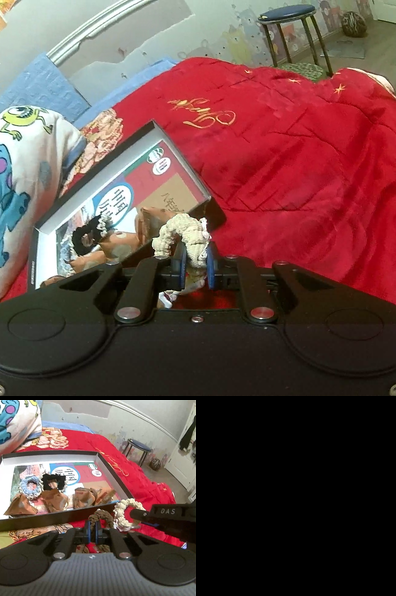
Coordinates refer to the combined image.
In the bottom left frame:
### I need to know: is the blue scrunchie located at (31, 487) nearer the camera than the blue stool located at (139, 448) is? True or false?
True

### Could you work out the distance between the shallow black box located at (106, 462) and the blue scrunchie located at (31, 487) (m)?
0.228

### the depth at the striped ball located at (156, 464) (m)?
1.899

